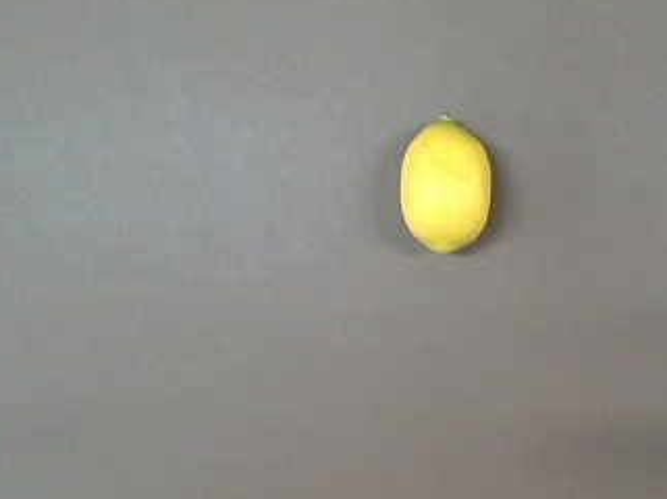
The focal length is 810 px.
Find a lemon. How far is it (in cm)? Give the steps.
Position in the image: (443, 167)
Endpoints: (445, 115), (445, 252)
Size in pixels = 252 - 115 = 137 px
Real size ≈ 9.4 cm
Distance = focal length · real size / size in pixels = 810 · 9.4 / 137 = 55.6 cm
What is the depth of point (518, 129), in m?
0.581
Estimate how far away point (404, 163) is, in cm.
55.1
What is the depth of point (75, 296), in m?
0.608
